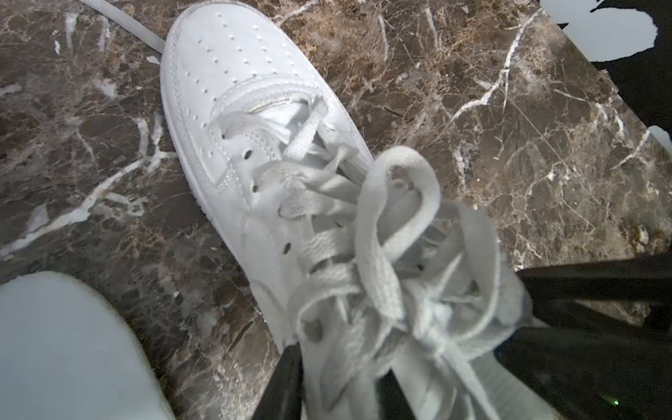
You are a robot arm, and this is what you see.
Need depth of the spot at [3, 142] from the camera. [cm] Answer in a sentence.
In camera coordinates, the spot at [3, 142] has a depth of 15.0 cm.

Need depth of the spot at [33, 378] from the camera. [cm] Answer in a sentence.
In camera coordinates, the spot at [33, 378] has a depth of 13.2 cm.

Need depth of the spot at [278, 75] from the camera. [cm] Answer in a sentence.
In camera coordinates, the spot at [278, 75] has a depth of 14.6 cm.

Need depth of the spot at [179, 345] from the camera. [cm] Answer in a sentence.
In camera coordinates, the spot at [179, 345] has a depth of 16.1 cm.

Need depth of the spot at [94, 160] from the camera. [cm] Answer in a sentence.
In camera coordinates, the spot at [94, 160] has a depth of 16.2 cm.

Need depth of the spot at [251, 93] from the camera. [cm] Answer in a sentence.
In camera coordinates, the spot at [251, 93] has a depth of 13.9 cm.

